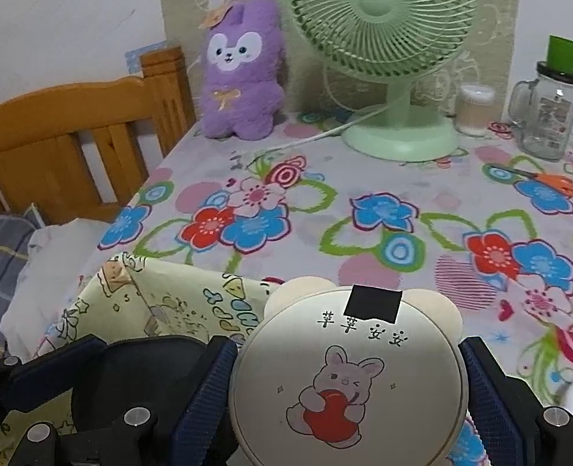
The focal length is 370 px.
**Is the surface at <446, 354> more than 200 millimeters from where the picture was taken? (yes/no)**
No.

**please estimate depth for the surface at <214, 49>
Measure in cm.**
50.5 centimeters.

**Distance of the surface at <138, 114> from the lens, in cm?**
62.6 centimeters.

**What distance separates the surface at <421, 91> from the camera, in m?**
0.560 meters.

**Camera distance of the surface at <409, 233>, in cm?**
34.7 centimeters.

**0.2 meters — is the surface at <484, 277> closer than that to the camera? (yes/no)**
No.

